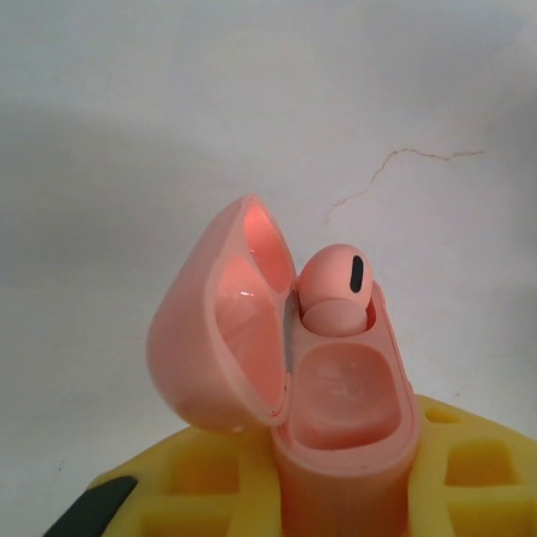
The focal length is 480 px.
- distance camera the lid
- 5.5 centimeters or so.
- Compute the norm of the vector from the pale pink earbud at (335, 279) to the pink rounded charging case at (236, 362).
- They're about 3.4 centimeters apart.
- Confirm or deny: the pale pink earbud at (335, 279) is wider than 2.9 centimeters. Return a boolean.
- false
